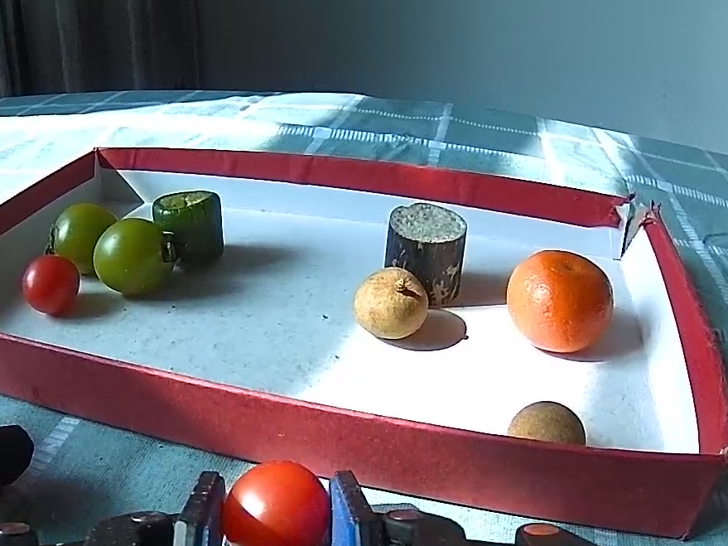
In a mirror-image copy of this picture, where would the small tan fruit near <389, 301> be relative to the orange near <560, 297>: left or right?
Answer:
right
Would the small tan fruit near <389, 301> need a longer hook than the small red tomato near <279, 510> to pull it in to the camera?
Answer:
yes
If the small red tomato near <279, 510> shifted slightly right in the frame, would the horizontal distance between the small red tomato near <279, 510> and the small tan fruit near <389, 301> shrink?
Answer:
yes
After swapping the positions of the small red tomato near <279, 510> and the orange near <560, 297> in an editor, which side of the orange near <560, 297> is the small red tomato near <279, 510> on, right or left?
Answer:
right
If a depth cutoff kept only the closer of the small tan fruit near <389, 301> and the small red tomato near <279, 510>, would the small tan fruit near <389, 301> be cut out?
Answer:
yes
